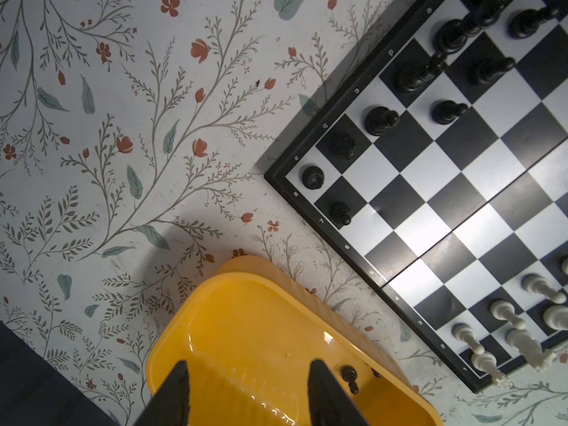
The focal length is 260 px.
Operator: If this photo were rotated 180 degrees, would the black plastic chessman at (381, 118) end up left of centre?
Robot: yes
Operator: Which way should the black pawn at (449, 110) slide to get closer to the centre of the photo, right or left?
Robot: left
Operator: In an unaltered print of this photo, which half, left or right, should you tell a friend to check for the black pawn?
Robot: right
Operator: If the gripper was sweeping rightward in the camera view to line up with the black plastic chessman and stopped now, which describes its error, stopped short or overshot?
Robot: stopped short
